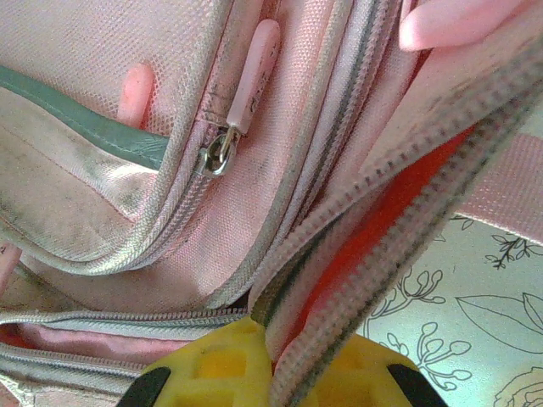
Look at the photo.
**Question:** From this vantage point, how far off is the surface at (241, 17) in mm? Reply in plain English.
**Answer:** The camera is 80 mm from the surface at (241, 17).

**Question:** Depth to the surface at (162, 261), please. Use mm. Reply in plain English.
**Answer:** The camera is 106 mm from the surface at (162, 261).

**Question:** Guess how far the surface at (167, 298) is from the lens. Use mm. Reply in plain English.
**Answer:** I'd estimate 107 mm.

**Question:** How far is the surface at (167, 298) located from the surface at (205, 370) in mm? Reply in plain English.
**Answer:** My estimate is 47 mm.

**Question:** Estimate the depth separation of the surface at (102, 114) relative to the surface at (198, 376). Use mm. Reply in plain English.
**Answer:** Approximately 48 mm.

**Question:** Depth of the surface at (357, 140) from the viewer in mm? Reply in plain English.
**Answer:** Roughly 81 mm.

